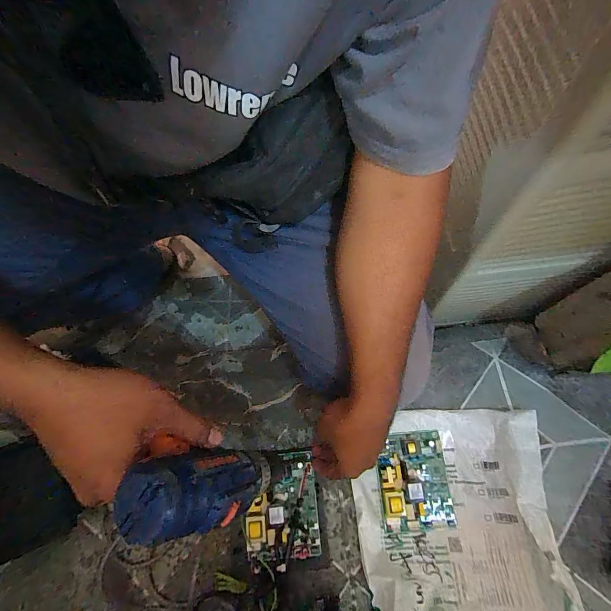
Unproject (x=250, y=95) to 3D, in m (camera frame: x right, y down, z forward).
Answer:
(-0.038, -0.145, 0.236)

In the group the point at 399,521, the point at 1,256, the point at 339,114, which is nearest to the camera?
the point at 339,114

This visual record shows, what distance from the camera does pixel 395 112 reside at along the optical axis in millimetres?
237

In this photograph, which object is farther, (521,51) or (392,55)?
(521,51)

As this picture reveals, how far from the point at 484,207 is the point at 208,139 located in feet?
0.895

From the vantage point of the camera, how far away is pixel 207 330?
659 mm

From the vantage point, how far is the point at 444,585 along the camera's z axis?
441 mm

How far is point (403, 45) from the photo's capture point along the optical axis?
20.4 centimetres

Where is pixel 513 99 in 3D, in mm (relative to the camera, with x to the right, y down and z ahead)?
(177, -175, 290)

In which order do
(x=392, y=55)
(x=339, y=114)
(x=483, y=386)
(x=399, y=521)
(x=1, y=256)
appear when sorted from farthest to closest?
(x=483, y=386)
(x=399, y=521)
(x=1, y=256)
(x=339, y=114)
(x=392, y=55)

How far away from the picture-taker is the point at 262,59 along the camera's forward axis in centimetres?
21.9

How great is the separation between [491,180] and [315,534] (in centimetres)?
48.6

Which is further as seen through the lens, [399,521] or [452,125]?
[399,521]

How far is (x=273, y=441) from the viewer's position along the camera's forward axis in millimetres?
522

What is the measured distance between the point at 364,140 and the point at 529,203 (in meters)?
0.155

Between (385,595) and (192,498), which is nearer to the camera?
(192,498)

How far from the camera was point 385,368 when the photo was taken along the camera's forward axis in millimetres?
345

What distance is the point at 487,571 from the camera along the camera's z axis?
441 mm

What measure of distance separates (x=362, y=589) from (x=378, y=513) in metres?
0.093

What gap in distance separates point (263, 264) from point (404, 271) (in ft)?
0.549

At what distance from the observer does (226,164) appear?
0.948 feet

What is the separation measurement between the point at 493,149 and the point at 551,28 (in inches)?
3.79

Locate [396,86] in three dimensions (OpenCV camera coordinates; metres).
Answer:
(0.060, -0.144, 0.224)
